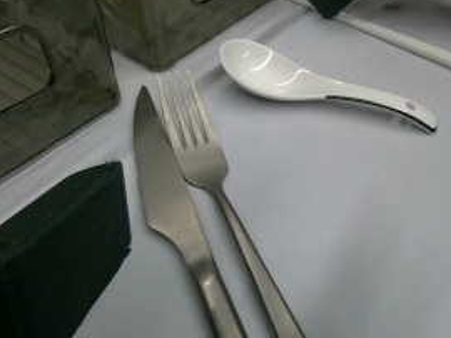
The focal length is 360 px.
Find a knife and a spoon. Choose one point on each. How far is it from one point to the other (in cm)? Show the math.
Knife: pixel (169, 213), depth ≈ 16.1 cm
Spoon: pixel (266, 72), depth ≈ 22.4 cm
Gap in the image plane ≈ 8.6 cm
Depth gap = 22.4 - 16.1 = 6.3 cm
Straight-line distance = sqrt(gap in the image plane^2 + depth gap^2) = sqrt(8.6^2 + 6.3^2) = 10.7 cm
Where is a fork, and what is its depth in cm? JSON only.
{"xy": [197, 146], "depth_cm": 19.0}
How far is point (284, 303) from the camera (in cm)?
14.1
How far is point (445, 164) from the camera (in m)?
0.20
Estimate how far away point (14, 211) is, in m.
0.16
